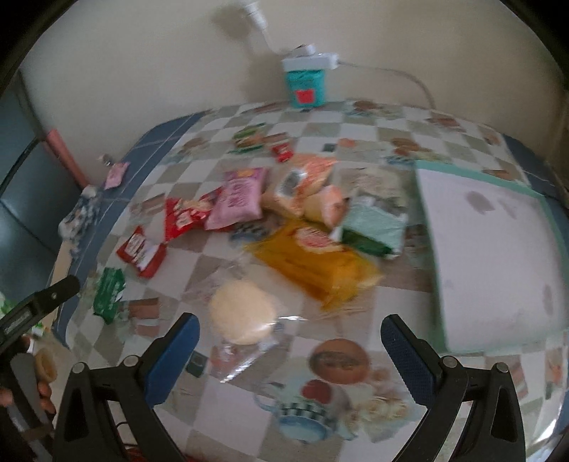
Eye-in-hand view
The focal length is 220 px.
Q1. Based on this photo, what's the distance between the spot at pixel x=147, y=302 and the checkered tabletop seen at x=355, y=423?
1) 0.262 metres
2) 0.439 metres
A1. 1

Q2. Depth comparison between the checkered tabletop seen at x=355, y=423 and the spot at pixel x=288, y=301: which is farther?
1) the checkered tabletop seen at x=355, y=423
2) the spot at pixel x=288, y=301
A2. 2

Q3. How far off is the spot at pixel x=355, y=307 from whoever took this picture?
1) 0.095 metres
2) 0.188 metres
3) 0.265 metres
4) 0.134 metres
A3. 2

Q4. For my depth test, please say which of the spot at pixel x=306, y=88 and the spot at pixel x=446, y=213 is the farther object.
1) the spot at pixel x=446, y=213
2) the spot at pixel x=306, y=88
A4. 2

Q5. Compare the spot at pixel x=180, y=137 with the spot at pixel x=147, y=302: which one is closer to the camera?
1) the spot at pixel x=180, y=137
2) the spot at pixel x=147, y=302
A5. 2

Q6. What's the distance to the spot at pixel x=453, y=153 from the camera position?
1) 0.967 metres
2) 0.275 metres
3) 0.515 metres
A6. 2

